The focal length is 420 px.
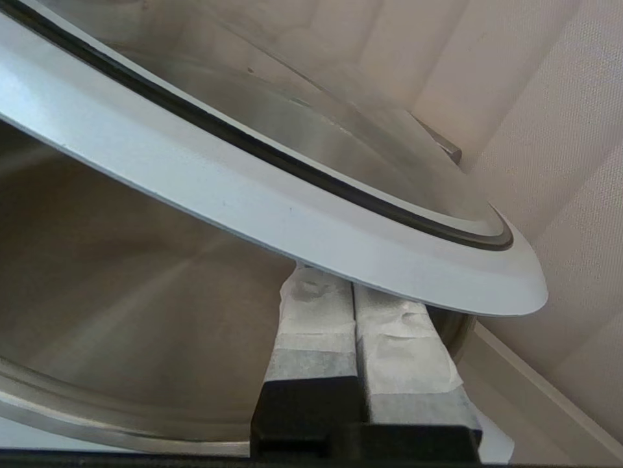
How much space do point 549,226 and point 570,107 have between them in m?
0.089

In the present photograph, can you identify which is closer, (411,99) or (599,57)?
(599,57)

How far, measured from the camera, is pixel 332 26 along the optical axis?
41.5 centimetres

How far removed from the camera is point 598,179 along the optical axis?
0.980 ft

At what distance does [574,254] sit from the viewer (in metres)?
0.316

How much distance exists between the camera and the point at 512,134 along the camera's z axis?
333 mm

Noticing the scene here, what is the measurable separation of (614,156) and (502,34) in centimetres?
12.6

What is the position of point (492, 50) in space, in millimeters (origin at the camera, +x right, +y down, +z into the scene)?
(145, -147, 333)

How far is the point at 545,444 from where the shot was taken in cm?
33.3

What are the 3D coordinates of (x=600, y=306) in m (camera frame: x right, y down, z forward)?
(0.217, 0.054, 0.310)

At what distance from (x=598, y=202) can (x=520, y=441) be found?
19.5cm

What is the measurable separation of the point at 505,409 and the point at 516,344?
0.056 metres

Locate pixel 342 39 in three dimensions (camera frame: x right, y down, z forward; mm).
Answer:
(31, -192, 413)

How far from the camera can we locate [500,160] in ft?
1.123

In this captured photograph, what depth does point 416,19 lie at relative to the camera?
0.366 meters

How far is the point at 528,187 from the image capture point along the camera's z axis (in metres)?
0.331

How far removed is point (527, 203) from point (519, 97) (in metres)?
0.084

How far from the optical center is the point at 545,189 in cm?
32.3

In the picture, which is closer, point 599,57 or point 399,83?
point 599,57

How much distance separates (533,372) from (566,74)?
24.1 centimetres
